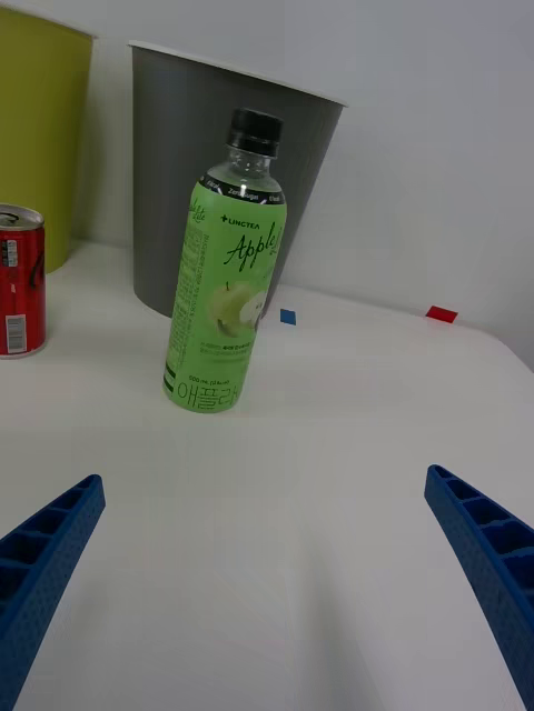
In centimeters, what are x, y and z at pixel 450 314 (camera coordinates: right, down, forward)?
(27.3, -6.2, 64.4)

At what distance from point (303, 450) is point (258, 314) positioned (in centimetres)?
10.7

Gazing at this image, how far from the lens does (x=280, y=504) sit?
10.99 inches

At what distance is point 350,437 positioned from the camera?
357 millimetres

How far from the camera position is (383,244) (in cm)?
58.5

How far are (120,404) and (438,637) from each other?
0.25 meters

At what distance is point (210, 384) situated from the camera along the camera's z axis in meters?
0.32

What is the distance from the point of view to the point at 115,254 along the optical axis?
0.56 meters

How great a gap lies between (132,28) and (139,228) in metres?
0.22

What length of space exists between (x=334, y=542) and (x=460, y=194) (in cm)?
47.2

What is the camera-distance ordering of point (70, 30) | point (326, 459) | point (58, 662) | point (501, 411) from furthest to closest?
point (501, 411), point (70, 30), point (326, 459), point (58, 662)

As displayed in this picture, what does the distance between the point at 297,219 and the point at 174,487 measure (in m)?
0.30

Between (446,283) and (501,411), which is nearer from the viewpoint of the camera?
(501,411)

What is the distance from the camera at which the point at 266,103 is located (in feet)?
1.09

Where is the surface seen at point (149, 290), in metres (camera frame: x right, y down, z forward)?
(-0.120, -0.068, 0.451)

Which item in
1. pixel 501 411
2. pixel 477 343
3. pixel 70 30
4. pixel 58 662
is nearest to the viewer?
pixel 58 662

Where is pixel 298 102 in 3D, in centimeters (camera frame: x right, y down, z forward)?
(2.6, -19.9, 33.9)

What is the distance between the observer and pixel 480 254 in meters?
0.59

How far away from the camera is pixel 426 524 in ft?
0.97

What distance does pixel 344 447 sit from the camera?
0.34 metres

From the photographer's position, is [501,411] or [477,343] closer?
[501,411]

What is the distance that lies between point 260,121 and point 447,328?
0.48 metres

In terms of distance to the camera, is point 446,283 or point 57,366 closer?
point 57,366
